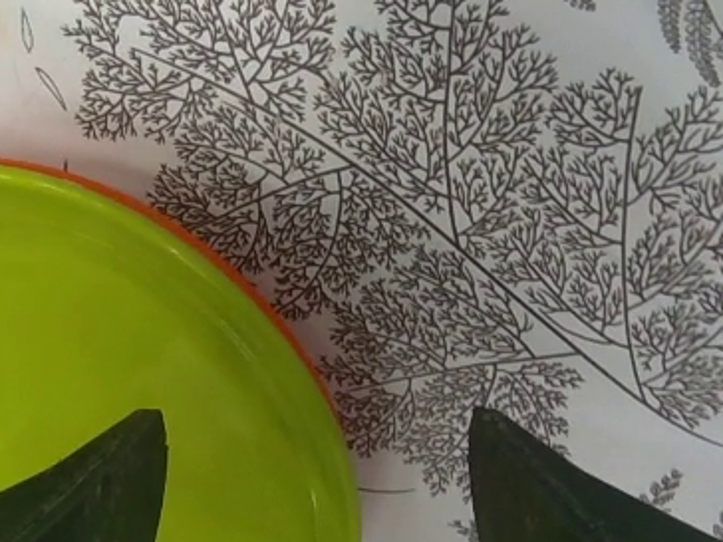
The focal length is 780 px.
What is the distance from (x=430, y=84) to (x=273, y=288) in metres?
0.056

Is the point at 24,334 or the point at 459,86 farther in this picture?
the point at 24,334

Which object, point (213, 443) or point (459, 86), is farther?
point (213, 443)

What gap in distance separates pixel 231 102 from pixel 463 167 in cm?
4.8

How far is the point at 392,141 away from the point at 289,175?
23 mm

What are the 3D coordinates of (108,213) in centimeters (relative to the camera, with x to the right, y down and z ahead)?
(-4.8, -1.1, 14.5)

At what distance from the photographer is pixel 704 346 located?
0.160 meters

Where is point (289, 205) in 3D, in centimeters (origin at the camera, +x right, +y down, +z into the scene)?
(-1.5, -1.4, 16.5)

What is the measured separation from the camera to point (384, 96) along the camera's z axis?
0.497 feet

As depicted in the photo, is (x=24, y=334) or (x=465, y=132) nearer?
(x=465, y=132)

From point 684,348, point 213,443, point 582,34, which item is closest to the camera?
point 582,34

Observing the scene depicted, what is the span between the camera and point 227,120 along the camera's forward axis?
0.522ft

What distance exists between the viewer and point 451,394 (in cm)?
17.6

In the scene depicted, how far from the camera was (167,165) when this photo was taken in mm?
166

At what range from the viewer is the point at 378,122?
15.4 centimetres

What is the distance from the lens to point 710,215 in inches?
5.88

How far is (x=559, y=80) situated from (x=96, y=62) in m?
0.091

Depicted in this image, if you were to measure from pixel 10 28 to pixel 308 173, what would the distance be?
68mm

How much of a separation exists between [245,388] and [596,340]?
2.99 inches

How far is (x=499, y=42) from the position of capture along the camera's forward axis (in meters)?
0.144

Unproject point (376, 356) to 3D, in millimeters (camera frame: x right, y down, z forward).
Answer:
(3, 19, 176)

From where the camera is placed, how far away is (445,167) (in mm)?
155

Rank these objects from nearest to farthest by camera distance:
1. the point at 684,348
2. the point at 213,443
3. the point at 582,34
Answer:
the point at 582,34 < the point at 684,348 < the point at 213,443
